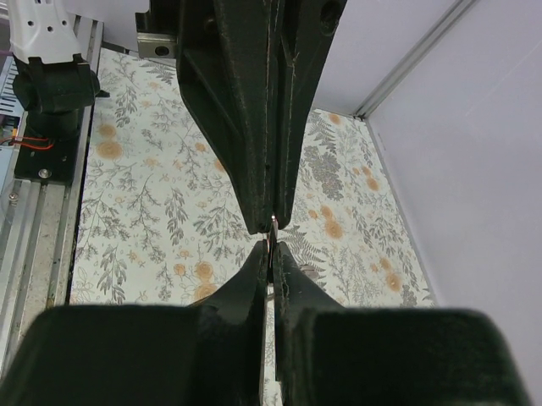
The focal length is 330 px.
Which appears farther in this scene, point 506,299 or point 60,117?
point 506,299

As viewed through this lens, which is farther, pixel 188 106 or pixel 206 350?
pixel 188 106

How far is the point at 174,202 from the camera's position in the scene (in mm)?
554

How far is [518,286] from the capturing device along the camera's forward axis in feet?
2.040

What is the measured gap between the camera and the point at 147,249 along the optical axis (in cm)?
49.6

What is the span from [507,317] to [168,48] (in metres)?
0.753

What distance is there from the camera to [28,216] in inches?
17.37

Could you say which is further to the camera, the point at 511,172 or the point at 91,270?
the point at 511,172

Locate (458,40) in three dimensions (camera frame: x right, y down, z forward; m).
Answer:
(0.437, -0.395, 0.776)

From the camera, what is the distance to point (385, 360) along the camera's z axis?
0.031 meters

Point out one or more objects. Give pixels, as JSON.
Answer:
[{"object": "keyring", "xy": [273, 225]}]

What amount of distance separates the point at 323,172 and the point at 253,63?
681 millimetres

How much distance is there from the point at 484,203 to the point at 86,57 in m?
0.847

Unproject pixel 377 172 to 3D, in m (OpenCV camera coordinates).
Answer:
(0.275, -0.092, 0.884)

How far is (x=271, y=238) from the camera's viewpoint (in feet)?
0.455

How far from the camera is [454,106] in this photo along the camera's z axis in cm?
77.2

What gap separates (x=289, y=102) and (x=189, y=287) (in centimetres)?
43.2

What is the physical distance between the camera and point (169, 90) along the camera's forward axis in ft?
2.223
